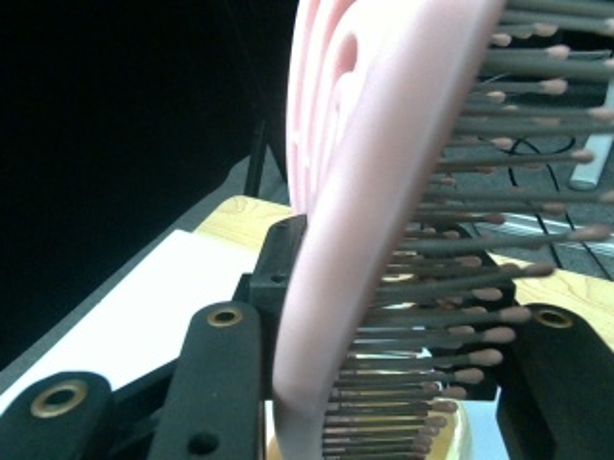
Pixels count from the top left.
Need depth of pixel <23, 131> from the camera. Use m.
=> 1.028 m, roughly.
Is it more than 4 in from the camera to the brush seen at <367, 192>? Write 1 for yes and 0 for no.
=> 0
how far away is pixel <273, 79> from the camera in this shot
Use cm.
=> I'd say 142.2 cm.
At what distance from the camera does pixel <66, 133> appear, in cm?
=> Around 110.2 cm.
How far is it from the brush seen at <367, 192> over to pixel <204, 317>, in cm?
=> About 4.1 cm, straight-line.
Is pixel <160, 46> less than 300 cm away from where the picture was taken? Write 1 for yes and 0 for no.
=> 1
